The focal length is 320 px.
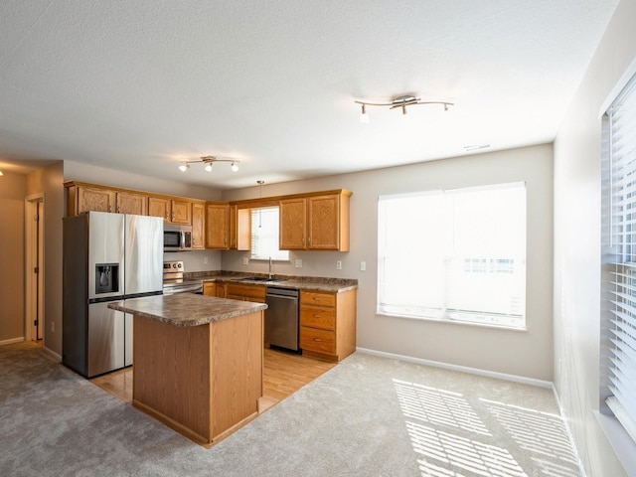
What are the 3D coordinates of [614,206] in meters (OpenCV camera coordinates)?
(1.48, -0.16, 1.58)

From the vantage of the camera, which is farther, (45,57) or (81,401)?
(81,401)

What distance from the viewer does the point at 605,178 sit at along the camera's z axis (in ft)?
5.32

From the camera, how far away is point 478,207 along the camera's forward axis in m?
3.73

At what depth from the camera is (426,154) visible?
3.75 metres

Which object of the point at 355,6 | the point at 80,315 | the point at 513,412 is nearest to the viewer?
the point at 355,6

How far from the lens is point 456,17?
151cm

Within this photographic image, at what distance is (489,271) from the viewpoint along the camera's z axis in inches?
144

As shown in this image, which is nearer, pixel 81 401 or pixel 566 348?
pixel 566 348

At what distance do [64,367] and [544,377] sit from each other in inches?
218

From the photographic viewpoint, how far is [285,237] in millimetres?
4969

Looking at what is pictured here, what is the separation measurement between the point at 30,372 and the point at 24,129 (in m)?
2.74

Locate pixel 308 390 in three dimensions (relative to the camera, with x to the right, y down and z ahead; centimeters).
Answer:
(-10, 157, 328)

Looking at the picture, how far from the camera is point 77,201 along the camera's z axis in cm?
394

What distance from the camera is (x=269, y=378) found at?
11.8 feet

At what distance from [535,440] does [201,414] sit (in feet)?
8.36

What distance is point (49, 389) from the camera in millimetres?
3275

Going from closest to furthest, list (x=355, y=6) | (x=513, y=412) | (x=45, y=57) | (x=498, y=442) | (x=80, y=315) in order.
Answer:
1. (x=355, y=6)
2. (x=45, y=57)
3. (x=498, y=442)
4. (x=513, y=412)
5. (x=80, y=315)

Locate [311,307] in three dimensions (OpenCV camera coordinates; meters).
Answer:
(-0.09, 0.94, 4.30)

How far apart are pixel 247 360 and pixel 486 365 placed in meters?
2.73

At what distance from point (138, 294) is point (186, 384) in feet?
6.70

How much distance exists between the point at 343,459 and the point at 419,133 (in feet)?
9.19

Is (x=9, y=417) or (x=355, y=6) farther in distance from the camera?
(x=9, y=417)
